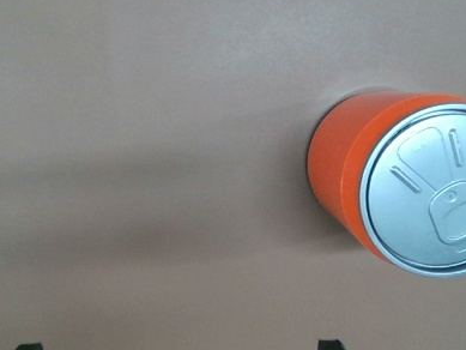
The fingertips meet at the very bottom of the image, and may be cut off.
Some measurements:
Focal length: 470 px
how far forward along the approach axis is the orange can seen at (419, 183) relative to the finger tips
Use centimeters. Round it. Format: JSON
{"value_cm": 26}

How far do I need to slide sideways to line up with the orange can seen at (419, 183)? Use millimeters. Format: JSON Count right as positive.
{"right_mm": 204}

